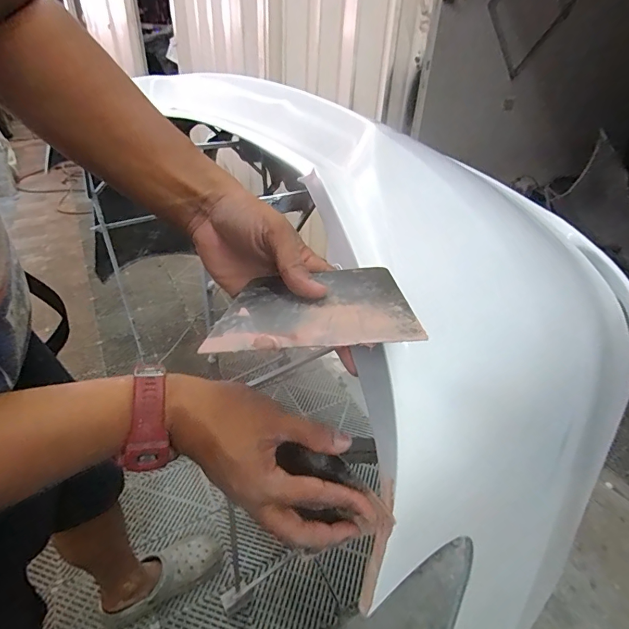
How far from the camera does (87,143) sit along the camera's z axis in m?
0.340

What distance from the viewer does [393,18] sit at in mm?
1488

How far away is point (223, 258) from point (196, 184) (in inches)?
2.60

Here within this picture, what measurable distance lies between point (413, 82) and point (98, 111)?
4.685 feet

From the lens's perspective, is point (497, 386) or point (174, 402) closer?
point (174, 402)

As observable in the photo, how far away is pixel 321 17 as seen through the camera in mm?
1834

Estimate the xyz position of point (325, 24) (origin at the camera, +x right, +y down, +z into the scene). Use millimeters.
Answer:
(50, -1289, 1817)

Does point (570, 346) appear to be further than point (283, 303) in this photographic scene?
Yes

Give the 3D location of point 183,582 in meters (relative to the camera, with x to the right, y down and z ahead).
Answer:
(-0.309, 0.631, 0.962)

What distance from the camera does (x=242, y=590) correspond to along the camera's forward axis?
99.7cm

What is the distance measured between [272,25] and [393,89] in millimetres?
944

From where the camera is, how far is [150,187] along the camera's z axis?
0.350m

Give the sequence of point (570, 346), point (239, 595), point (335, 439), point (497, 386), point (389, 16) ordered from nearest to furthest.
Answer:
point (335, 439) < point (570, 346) < point (497, 386) < point (239, 595) < point (389, 16)

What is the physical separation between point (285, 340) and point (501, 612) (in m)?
0.575

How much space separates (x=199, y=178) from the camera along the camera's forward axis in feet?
1.138

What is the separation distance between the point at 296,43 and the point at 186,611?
2299 millimetres

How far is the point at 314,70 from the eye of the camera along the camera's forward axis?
6.446 ft

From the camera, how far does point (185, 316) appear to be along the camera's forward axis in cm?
196.7

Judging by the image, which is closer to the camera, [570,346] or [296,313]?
[296,313]

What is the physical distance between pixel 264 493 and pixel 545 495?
1.451 ft

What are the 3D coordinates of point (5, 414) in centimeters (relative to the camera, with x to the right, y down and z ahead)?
(-19.1, 6.1, 25.2)

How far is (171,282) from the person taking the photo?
7.055 ft

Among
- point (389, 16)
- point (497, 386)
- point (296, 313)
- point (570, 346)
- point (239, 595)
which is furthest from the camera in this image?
point (389, 16)
